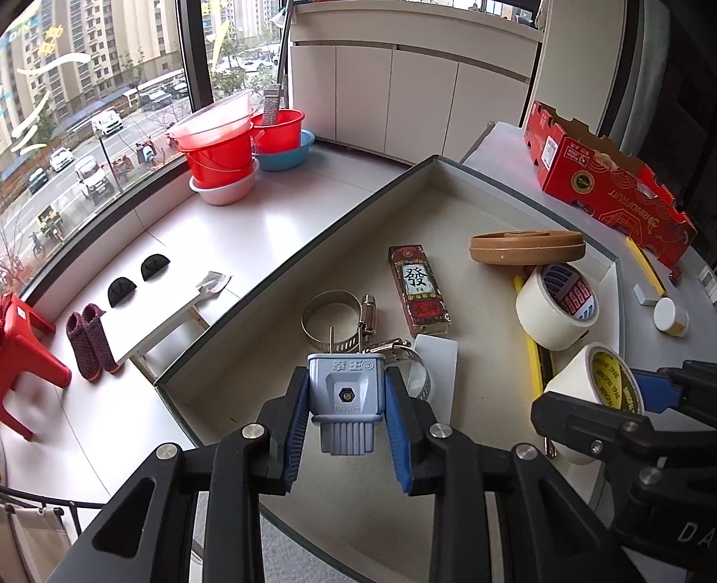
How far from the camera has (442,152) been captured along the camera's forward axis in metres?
1.170

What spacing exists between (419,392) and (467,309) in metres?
0.076

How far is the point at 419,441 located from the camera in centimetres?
7.3

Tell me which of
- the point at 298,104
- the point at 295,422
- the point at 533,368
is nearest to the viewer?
the point at 295,422

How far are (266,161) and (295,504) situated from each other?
1.431 meters

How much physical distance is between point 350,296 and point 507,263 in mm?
94

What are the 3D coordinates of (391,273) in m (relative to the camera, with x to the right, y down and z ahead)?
(0.022, -0.012, 0.194)

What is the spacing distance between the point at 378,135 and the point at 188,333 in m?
1.183

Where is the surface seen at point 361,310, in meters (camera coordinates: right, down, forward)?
(0.002, 0.010, 0.159)

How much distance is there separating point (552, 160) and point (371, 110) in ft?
3.765

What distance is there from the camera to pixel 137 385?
2.066ft

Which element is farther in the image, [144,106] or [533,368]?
[144,106]

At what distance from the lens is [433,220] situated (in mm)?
237

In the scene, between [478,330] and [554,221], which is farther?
[554,221]

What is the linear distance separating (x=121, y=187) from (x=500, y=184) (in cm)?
142.4

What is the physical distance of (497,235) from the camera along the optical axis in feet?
0.621

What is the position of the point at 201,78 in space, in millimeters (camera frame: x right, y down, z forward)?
(-692, -981, 915)

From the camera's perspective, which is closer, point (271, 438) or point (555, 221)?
point (271, 438)

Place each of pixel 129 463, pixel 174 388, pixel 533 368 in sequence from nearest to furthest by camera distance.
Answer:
pixel 174 388, pixel 533 368, pixel 129 463

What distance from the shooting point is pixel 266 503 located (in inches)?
3.47

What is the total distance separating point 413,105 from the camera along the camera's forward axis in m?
1.063

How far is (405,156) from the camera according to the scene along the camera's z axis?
1.286 m

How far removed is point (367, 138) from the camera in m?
1.316
